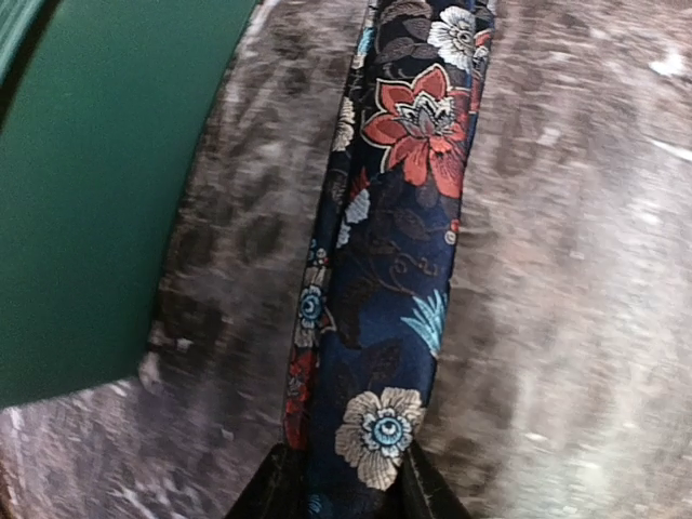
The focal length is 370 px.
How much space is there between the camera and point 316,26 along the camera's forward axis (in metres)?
0.122

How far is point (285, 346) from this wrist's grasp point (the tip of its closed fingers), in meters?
0.038

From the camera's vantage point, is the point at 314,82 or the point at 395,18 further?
the point at 314,82

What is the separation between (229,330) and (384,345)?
59mm

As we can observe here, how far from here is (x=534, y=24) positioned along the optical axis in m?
0.096

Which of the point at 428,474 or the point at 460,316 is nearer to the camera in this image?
the point at 428,474

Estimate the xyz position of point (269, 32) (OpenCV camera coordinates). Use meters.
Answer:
(-0.027, -0.092, 0.129)

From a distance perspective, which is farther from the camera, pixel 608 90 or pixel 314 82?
pixel 314 82

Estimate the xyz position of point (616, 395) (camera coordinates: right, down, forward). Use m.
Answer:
(0.077, 0.037, 0.078)

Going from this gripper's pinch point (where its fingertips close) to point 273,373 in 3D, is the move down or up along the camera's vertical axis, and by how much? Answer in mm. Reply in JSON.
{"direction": "up", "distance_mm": 19}

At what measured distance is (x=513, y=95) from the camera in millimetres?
96

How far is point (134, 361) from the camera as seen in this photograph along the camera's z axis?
11.9 centimetres

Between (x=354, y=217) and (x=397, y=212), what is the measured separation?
10 millimetres

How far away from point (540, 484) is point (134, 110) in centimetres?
15.9

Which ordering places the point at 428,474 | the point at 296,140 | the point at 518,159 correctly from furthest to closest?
the point at 296,140 > the point at 518,159 > the point at 428,474

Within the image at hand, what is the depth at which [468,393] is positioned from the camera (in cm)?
9.2

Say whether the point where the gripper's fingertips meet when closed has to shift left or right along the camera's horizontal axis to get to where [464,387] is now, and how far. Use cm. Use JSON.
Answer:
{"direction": "right", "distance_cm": 3.2}

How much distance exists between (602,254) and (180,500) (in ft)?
0.556

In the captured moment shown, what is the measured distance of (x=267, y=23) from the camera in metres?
0.130

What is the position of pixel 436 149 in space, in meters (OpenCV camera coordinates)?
(0.024, -0.027, 0.084)

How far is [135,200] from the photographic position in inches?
4.06

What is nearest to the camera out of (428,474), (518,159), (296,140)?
(428,474)

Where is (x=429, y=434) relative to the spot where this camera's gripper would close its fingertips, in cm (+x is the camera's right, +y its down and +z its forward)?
(2.3, -0.6, 0.1)

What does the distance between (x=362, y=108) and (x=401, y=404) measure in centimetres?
7.2

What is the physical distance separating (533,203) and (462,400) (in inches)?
2.26

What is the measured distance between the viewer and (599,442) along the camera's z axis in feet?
0.253

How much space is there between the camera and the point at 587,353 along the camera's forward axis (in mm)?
82
